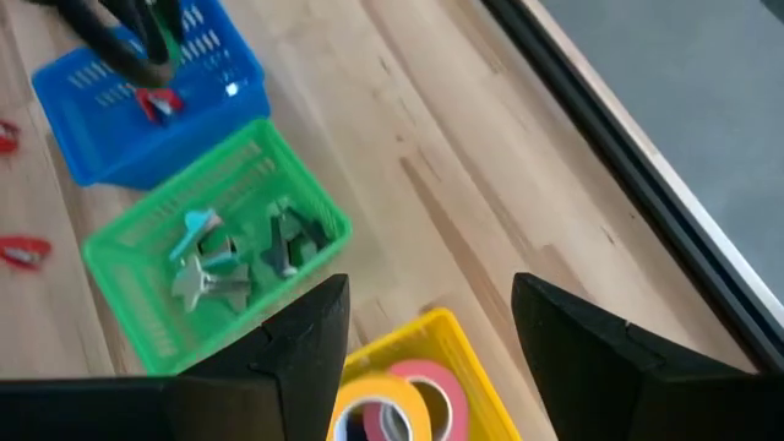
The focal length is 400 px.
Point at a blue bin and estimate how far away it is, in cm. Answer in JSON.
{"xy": [107, 146], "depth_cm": 32.2}
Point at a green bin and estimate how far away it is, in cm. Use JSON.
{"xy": [251, 173], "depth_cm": 31.1}
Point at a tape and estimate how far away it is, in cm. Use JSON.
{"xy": [376, 387], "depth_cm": 20.9}
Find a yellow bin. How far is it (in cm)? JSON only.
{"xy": [431, 338], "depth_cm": 27.7}
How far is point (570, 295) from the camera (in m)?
0.090
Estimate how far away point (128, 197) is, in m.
0.333
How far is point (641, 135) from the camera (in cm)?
31.5
